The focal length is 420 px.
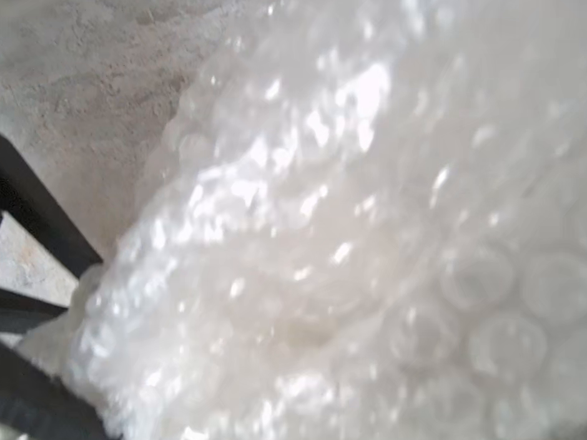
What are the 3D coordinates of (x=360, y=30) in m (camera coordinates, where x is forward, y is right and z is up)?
(0.065, 0.010, 0.025)

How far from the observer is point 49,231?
0.14 m

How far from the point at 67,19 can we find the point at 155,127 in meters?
0.08

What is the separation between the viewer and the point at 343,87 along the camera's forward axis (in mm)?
65

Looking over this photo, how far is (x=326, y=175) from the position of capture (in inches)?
2.62

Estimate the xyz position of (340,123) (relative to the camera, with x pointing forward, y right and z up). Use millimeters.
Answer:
(65, 7, 13)

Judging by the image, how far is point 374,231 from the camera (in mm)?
66

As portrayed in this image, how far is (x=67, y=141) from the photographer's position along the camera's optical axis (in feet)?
0.68

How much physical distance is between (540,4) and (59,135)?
0.682ft

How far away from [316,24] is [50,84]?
19.4 cm

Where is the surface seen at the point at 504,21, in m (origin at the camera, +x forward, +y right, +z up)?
(0.060, 0.028, 0.024)

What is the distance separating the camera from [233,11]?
0.19m

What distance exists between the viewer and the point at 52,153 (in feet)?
0.69

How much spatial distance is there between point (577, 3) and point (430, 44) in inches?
0.75

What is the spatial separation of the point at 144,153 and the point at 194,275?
0.13 m

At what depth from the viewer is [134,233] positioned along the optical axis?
82 millimetres

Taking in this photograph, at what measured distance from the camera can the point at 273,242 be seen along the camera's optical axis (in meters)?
0.07
